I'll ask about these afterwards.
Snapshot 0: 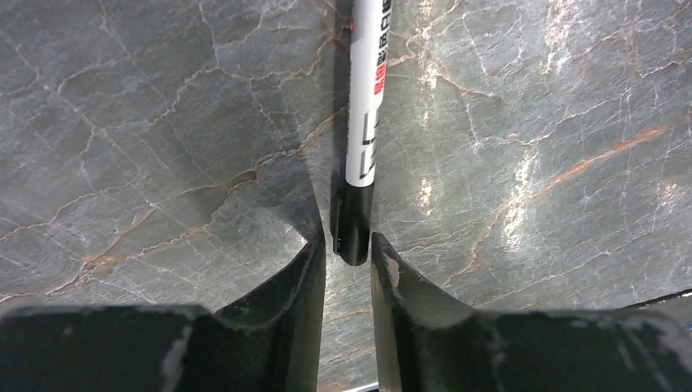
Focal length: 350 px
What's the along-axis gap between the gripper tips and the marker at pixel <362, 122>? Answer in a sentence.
The marker at pixel <362, 122> lies ahead of the gripper tips, along the gripper axis, by 0.7 centimeters.
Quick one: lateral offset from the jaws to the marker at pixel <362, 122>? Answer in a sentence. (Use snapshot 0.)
Laterally, the marker at pixel <362, 122> lies away from the gripper tips by 0.5 centimeters right.
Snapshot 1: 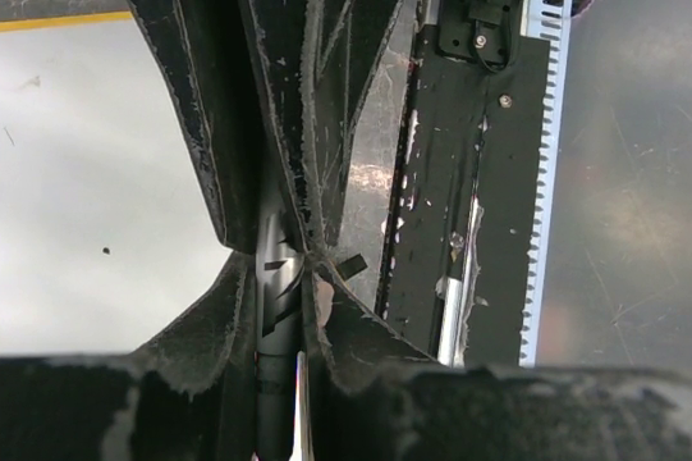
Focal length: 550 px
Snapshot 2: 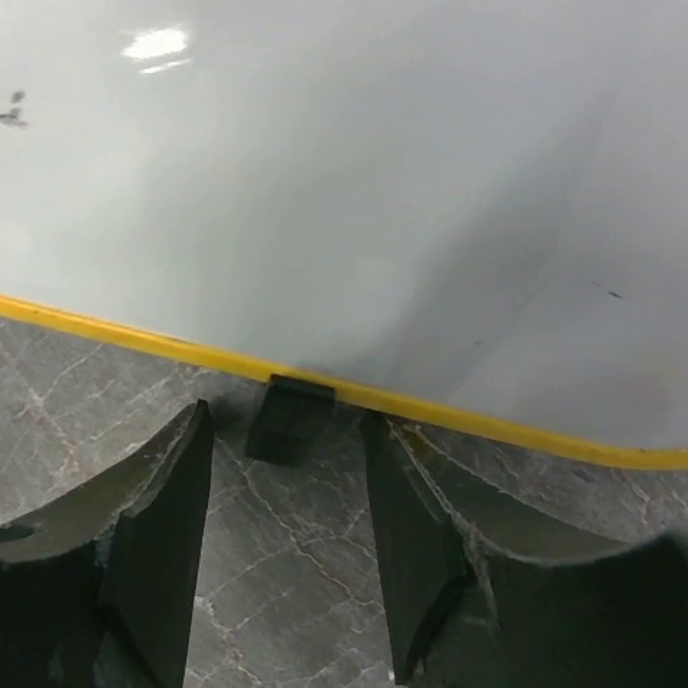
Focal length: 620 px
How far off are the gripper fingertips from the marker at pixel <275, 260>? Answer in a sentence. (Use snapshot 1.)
From the fingertips, the distance to the marker at pixel <275, 260> comes to 4.0 centimeters.
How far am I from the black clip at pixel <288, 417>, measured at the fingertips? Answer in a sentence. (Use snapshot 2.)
From the end effector fingertips to the black clip at pixel <288, 417> it is 0.3 centimeters.
